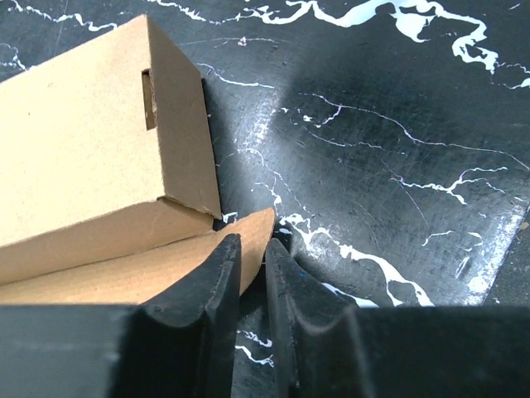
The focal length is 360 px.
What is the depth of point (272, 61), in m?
0.20
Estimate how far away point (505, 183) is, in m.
0.15
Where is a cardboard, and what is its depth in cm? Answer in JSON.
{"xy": [65, 166], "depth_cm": 15.8}
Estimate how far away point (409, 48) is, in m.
0.17
